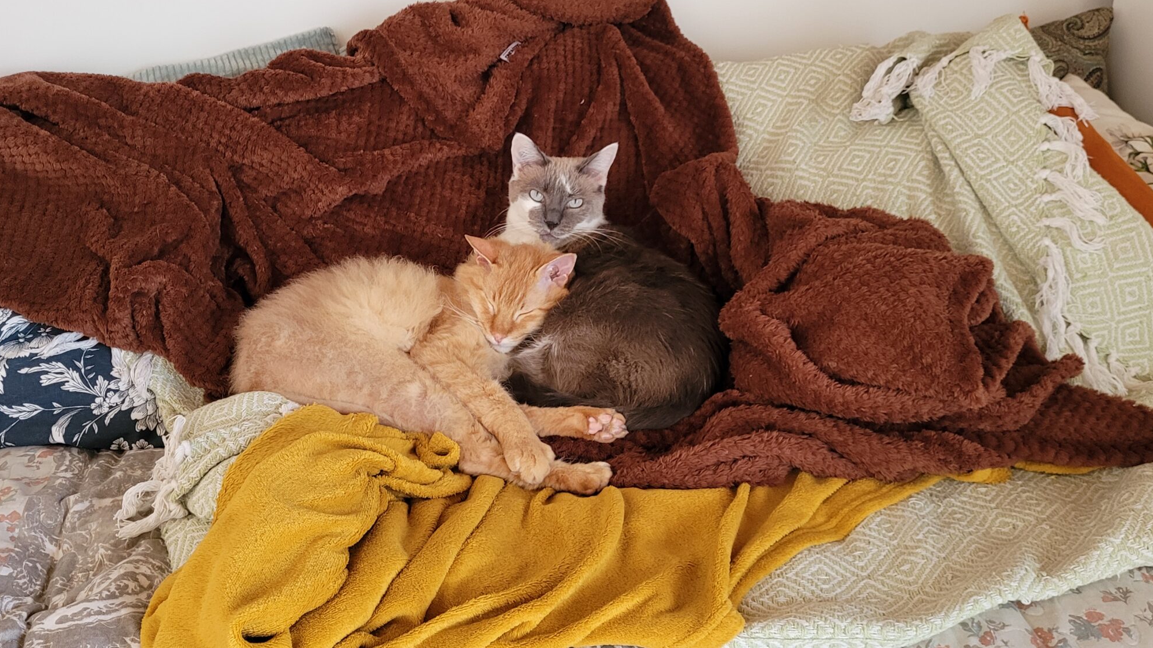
Q1. I'd like the distance from the camera to the gray cat at pixel <609, 302>.
(A) 244.7 cm
(B) 104.6 cm
(C) 160.0 cm
A1. (B)

